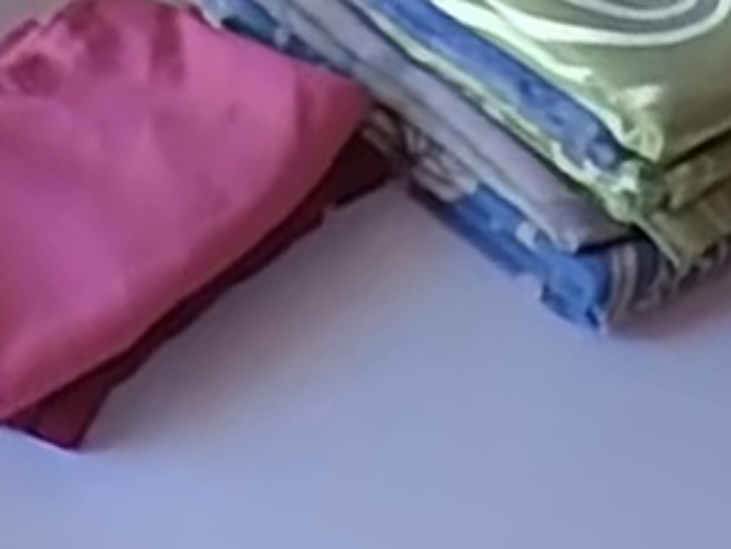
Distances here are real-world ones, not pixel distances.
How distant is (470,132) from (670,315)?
11.9 centimetres

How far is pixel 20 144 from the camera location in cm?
76.3

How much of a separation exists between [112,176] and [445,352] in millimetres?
153

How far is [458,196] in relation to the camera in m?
0.777

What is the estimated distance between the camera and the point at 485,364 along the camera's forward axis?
742mm

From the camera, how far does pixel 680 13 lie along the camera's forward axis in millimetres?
730

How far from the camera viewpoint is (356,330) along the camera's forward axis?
29.23 inches

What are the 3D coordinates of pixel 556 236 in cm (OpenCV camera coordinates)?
(7.9, -1.6, 74.0)

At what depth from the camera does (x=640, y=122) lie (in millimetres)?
689

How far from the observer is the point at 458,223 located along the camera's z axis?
2.557ft

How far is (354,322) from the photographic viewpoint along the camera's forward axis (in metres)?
0.743

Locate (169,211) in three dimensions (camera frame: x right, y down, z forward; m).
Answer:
(-0.078, -0.025, 0.738)

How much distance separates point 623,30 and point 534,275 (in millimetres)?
107

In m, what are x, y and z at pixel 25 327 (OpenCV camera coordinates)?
(-0.126, 0.020, 0.696)

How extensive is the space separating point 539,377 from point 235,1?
9.62 inches

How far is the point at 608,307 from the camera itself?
0.733 metres

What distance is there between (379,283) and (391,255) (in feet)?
0.061
